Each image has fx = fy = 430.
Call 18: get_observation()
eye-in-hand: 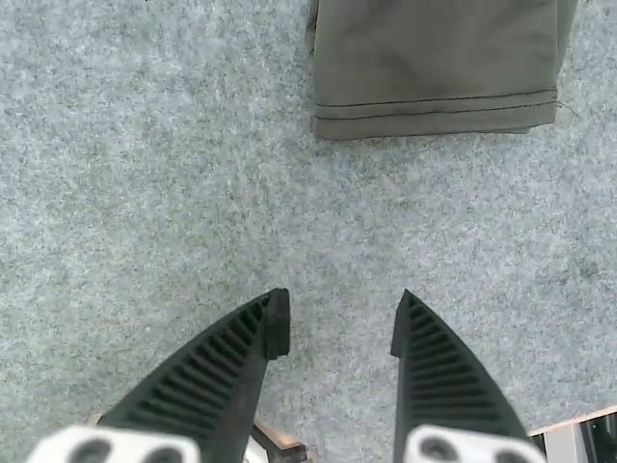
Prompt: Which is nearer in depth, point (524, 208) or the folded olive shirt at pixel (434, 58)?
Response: folded olive shirt at pixel (434, 58)

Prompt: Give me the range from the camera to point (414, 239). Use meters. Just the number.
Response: 0.270

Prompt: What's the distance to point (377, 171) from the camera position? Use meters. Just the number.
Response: 0.262

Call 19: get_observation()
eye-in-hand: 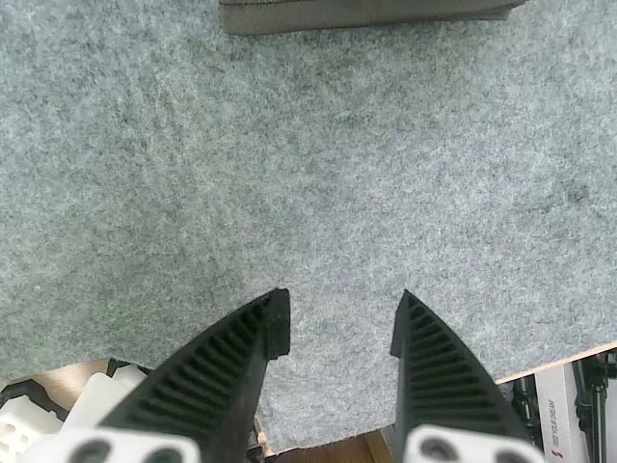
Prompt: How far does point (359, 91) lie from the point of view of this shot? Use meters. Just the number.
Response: 0.210

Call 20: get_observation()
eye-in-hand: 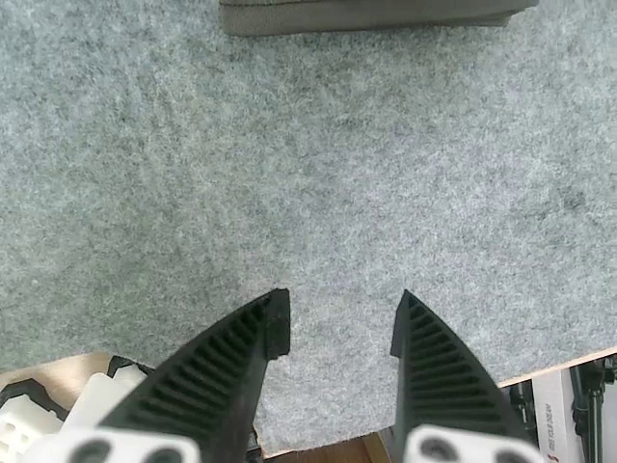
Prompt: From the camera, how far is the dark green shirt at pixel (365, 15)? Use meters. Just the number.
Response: 0.190

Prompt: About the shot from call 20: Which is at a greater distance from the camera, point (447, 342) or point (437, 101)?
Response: point (437, 101)

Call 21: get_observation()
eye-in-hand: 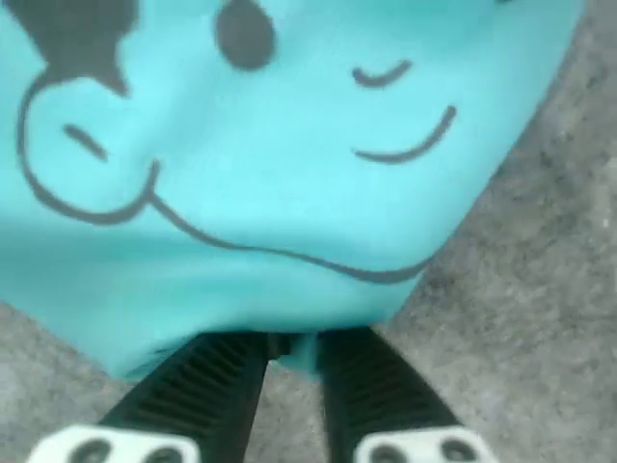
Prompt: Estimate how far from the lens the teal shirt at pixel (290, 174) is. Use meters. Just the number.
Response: 0.105

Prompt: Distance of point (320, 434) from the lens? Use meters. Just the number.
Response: 0.152

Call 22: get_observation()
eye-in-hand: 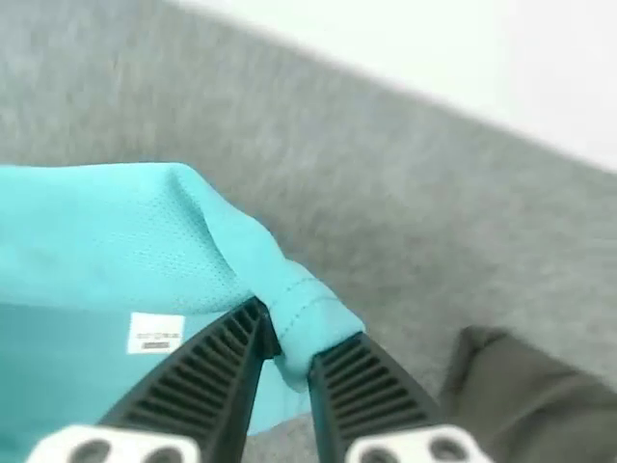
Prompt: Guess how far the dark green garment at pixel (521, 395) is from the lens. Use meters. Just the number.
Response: 0.341

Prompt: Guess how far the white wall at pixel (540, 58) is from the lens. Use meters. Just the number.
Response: 0.379

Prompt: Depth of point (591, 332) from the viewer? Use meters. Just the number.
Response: 0.394

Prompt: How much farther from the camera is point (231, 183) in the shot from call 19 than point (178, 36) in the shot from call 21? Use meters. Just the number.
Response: 0.114

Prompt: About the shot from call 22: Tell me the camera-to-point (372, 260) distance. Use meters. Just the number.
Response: 0.374

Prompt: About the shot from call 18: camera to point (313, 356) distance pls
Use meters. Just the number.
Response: 0.268

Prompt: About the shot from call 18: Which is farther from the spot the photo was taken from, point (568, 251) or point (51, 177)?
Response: point (568, 251)

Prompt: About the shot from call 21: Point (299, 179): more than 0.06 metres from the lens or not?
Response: Yes

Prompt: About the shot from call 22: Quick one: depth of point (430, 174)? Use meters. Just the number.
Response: 0.411

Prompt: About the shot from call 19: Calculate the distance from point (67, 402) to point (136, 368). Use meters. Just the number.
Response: 0.045

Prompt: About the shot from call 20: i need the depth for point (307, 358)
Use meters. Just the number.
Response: 0.240

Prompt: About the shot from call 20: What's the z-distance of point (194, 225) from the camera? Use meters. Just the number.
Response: 0.214

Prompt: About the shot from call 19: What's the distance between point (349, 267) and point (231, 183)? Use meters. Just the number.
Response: 0.075

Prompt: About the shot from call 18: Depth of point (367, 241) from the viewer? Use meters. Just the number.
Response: 0.265

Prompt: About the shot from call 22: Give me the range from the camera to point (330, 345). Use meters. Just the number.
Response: 0.110

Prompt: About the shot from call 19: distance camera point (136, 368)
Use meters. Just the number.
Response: 0.219

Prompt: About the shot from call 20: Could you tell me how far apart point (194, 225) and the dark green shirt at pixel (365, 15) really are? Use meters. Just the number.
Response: 0.124

